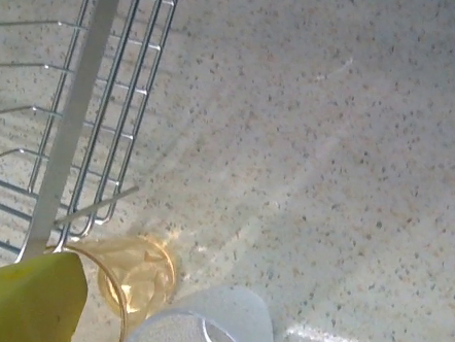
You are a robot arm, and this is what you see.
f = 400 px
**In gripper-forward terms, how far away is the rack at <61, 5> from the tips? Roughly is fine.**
10 in

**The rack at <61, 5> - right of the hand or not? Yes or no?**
No

